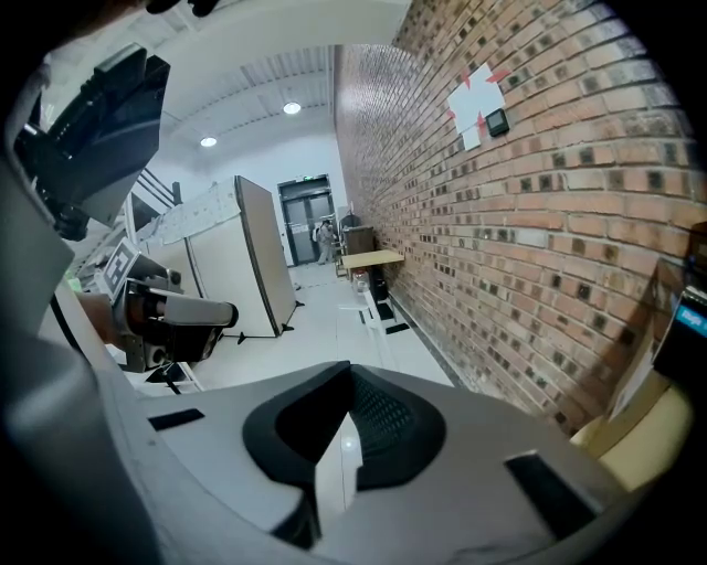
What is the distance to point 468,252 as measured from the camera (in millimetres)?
724

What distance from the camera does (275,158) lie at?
16.656 ft

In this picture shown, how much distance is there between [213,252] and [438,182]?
7.102ft

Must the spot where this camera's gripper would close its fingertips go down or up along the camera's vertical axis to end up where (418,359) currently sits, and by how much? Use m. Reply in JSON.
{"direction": "down", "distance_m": 0.601}

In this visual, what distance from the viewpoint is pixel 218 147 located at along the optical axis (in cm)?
450.4

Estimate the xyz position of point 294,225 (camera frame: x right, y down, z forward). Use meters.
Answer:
(-1.993, -2.038, 5.915)

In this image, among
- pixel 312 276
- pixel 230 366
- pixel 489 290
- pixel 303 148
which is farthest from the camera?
pixel 303 148

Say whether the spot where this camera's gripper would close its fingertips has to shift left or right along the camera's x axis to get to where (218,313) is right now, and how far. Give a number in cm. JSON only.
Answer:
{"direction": "left", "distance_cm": 12.7}

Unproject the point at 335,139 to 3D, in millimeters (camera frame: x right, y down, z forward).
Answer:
(-464, -5292, 5157)

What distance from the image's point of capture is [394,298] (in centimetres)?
215.4

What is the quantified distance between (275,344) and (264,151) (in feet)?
22.284

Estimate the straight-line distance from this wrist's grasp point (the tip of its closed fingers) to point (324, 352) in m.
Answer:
1.557

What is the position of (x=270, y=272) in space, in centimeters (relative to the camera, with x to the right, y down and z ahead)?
(-92.4, -9.5, 187.9)

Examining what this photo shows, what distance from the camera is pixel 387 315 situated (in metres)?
1.946

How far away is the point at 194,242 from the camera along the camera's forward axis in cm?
152.4

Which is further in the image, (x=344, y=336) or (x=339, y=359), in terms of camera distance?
(x=344, y=336)

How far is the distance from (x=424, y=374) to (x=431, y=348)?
253 millimetres

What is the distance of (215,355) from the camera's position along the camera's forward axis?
1.550 metres

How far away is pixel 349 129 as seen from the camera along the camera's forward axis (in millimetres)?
2761

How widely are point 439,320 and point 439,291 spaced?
22.3 centimetres

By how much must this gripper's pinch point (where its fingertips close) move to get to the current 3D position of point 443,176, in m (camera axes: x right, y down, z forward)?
(0.541, -0.634, 0.657)

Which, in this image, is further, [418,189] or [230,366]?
[230,366]

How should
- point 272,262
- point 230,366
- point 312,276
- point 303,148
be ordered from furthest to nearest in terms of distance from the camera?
point 303,148
point 312,276
point 272,262
point 230,366

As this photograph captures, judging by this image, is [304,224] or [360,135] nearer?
[360,135]

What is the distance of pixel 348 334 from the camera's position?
1728 mm

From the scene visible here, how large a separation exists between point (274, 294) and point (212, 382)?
3.833 ft

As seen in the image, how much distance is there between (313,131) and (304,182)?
206.1 centimetres
